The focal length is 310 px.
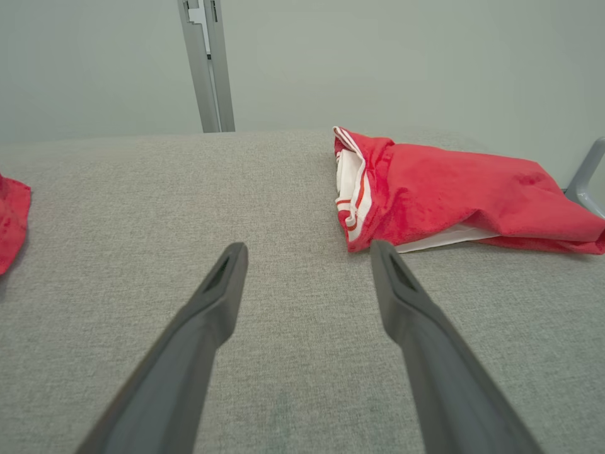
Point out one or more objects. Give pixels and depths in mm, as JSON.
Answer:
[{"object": "folded red garment", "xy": [460, 188], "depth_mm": 250}]

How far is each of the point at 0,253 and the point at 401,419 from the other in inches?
10.85

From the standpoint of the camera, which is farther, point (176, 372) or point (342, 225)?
point (342, 225)

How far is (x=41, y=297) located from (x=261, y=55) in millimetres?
609

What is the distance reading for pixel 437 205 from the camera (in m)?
0.235

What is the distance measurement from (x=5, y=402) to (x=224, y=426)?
11.5cm

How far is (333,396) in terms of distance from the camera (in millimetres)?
162

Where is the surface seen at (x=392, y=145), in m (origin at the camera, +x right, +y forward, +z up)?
(0.094, 0.325, 0.085)

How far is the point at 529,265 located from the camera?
23.8 centimetres

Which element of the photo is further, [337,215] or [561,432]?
[337,215]

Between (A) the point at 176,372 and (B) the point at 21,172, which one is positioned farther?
(B) the point at 21,172

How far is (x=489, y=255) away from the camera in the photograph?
0.243 meters

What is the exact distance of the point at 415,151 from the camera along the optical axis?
0.301m

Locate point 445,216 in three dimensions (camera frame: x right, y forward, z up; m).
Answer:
(0.104, 0.227, 0.008)

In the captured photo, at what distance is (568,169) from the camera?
846mm

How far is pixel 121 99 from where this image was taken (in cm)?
65.2

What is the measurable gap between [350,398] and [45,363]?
0.169 meters

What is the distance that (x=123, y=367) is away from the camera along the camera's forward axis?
16.6cm
